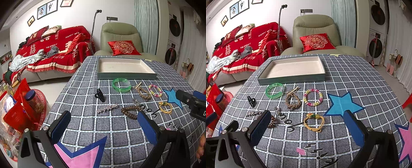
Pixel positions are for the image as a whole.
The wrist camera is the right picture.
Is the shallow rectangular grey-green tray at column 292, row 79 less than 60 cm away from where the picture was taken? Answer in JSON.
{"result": true}
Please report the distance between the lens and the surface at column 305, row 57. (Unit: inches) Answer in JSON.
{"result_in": 19.5}
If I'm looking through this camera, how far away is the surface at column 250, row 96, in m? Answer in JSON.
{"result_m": 0.296}
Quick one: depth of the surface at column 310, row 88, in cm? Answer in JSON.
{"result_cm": 31.6}
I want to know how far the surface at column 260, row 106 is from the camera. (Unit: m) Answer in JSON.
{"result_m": 0.253}
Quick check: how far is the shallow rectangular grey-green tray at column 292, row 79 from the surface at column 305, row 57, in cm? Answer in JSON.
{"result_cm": 21.9}
